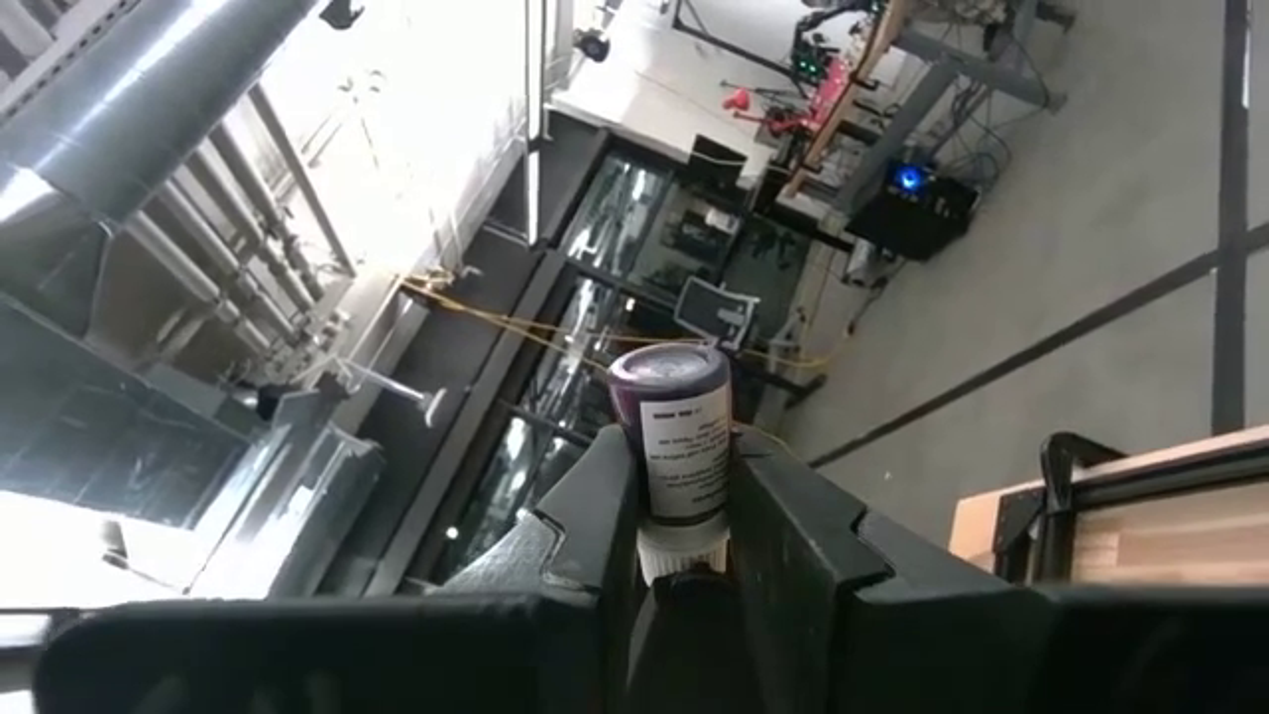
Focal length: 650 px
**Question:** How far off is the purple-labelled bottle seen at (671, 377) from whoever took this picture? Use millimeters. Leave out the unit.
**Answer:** 91

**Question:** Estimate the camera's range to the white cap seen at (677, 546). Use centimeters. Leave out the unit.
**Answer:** 10

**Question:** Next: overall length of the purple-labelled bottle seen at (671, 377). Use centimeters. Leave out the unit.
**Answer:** 3

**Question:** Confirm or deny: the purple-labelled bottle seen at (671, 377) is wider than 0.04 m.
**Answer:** nope

